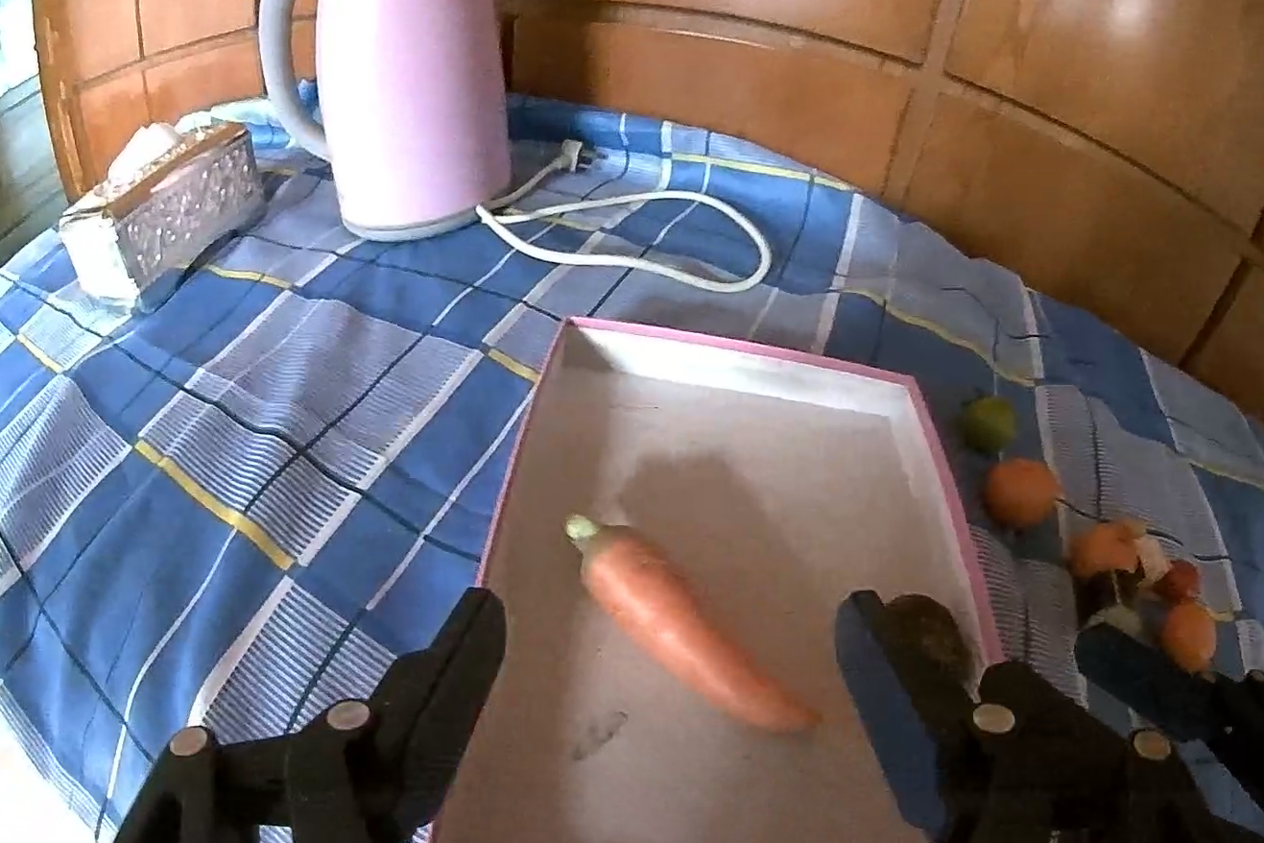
If a cursor that belongs on the orange carrot sat on the pink kettle instead, which way would it be off, right or left?
Answer: Left.
Suppose a toy car drives from the pink kettle straight to the photo's right side. Does it have to cross the middle of the photo?
Answer: Yes.
If the camera's far clipping plane were pulled steadily inward, which of the pink kettle or the orange carrot would get clipped first?
Answer: The pink kettle.
